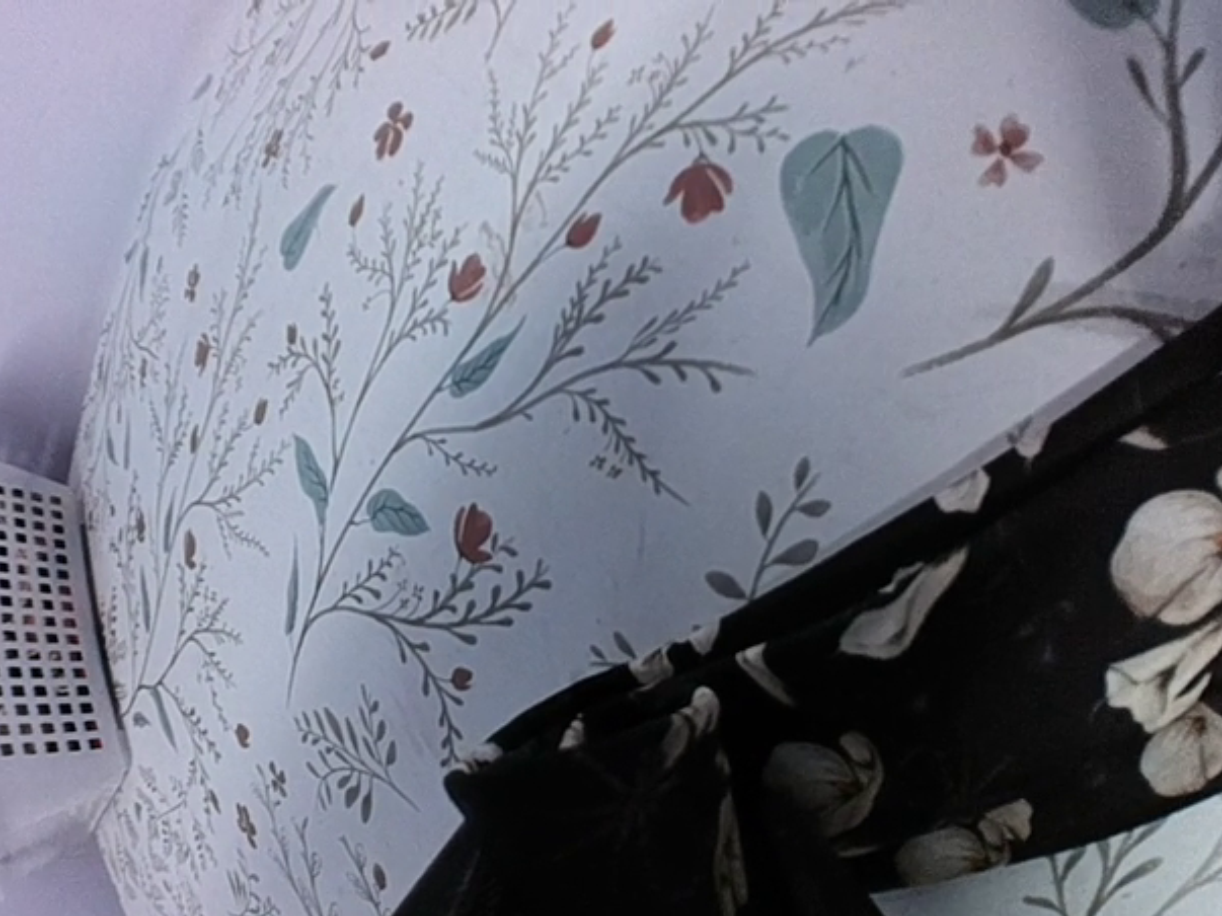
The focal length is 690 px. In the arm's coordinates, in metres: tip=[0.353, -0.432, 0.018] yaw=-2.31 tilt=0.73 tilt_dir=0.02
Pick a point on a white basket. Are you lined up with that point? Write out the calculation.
White basket: at (59, 744)
Going straight down, the gripper lands at: (638, 826)
Error right in the picture ~ -0.345 m
Error up in the picture ~ -0.077 m (measured in the arm's xy plane; from this camera angle, the point appears above the landing spot)
Picture right, in the arm's axes = (cos(yaw), sin(yaw)) = (cos(-2.31), sin(-2.31)) = (-0.674, -0.739)
Picture up, in the arm's axes = (-sin(yaw), cos(yaw)) = (0.739, -0.674)
Move = error right * picture right + error up * picture up = -0.345 * (-0.674, -0.739) + (-0.077) * (0.739, -0.674) = (0.176, 0.307) m
Target = tip + move = (0.353, -0.432) + (0.176, 0.307) = (0.529, -0.125) m
Distance to move = sqrt(0.176**2 + 0.307**2) = 0.354 m
Lined up (within 0.02 m)? 0.354 >= 0.02, so no
